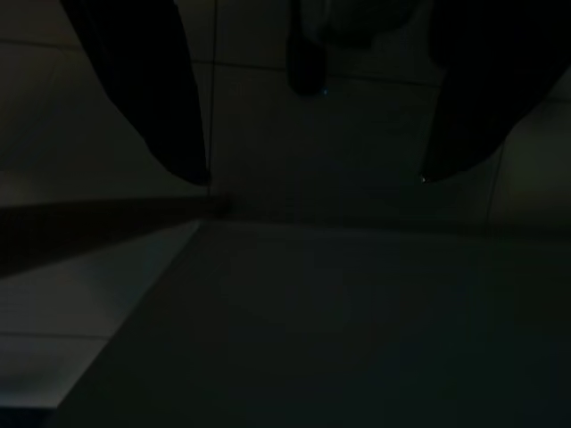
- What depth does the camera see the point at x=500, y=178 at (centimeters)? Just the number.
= 66.0
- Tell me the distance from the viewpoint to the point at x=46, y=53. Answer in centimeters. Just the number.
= 58.5
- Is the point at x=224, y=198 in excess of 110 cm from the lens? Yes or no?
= No
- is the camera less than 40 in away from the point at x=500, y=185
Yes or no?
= Yes
